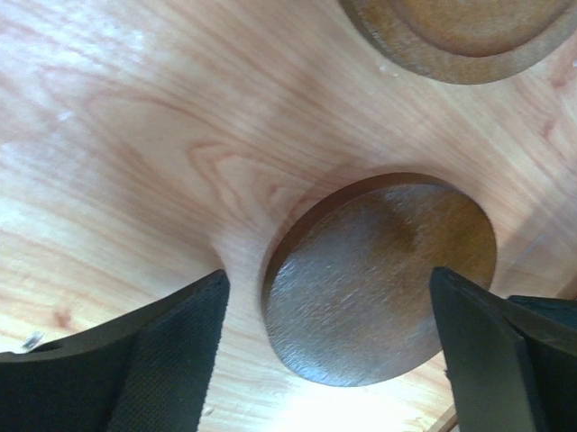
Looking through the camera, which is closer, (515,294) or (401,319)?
(401,319)

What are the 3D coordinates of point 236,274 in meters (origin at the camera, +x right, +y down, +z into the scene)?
(-0.020, 0.023, 0.156)

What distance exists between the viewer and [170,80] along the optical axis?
0.119 metres

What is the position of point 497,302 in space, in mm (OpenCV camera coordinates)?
(54, 23, 95)

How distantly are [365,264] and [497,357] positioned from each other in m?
0.077

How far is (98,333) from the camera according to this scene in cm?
7.9

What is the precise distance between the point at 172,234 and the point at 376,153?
8.0cm

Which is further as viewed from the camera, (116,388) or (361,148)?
(361,148)

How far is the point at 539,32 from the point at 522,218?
88 mm

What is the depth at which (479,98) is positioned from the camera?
0.471ft

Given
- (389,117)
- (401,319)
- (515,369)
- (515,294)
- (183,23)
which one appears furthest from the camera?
(515,294)

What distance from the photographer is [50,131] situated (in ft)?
0.391

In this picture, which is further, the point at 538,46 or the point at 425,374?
the point at 425,374

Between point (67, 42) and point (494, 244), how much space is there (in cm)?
17.2

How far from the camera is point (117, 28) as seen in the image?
0.110 metres

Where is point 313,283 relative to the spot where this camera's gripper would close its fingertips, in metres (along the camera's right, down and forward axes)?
(-0.005, 0.006, 0.005)

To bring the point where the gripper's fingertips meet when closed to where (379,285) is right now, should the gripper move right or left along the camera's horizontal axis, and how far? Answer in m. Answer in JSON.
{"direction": "right", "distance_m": 0.023}

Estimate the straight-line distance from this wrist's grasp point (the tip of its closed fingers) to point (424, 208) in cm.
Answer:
4.5

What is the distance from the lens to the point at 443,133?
0.484 ft

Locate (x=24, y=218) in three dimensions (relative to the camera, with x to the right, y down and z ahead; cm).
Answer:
(-8.1, 0.1, 12.9)

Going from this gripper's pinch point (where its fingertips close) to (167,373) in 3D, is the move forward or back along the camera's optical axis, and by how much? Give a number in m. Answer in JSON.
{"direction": "back", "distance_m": 0.052}

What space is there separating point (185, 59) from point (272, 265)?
0.257ft

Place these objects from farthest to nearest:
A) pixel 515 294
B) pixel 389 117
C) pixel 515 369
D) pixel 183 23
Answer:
pixel 515 294 > pixel 389 117 > pixel 183 23 > pixel 515 369

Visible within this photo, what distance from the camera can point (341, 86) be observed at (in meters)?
0.130

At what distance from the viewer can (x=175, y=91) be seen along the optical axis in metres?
0.121

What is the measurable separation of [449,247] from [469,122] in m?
0.052

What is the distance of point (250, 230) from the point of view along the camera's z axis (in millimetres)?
149
